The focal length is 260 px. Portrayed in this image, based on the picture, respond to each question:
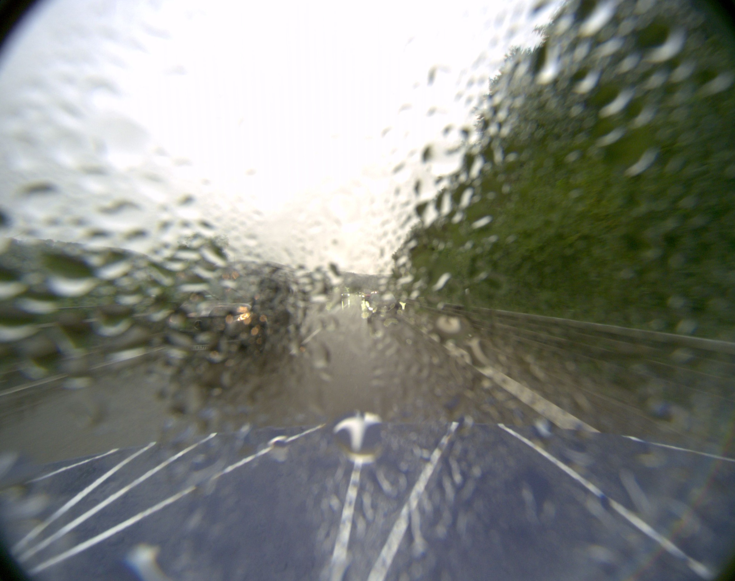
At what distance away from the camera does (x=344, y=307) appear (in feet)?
79.6

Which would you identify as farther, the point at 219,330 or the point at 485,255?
the point at 485,255

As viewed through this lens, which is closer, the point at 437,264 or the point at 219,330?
the point at 219,330

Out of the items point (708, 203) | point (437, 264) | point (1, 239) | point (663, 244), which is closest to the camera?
point (708, 203)

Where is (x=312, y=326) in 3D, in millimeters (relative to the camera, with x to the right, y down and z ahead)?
(-2684, 1574, 12277)

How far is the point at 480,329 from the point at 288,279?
6.93 m

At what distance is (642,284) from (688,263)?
0.80 m

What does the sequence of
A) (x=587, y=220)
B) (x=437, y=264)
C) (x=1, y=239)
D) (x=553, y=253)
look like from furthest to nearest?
(x=437, y=264) > (x=1, y=239) > (x=553, y=253) > (x=587, y=220)

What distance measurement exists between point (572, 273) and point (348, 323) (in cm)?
922

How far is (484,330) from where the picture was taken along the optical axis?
24.9 feet

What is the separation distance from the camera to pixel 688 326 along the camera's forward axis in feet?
16.0

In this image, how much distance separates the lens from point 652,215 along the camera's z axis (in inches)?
221

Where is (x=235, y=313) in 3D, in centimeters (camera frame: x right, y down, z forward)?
(-313, 46, 604)

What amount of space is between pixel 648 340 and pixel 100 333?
43.5ft

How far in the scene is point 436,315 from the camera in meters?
12.6

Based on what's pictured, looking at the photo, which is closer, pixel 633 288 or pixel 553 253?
pixel 633 288

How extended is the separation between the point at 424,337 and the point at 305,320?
5818 millimetres

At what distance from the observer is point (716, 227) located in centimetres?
497

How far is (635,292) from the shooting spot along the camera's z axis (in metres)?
5.52

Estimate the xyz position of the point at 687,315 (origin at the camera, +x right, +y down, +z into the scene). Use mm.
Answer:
(6004, 412, 4865)

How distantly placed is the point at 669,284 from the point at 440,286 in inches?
472

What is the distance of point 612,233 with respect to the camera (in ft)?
21.7

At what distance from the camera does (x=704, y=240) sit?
5.03m
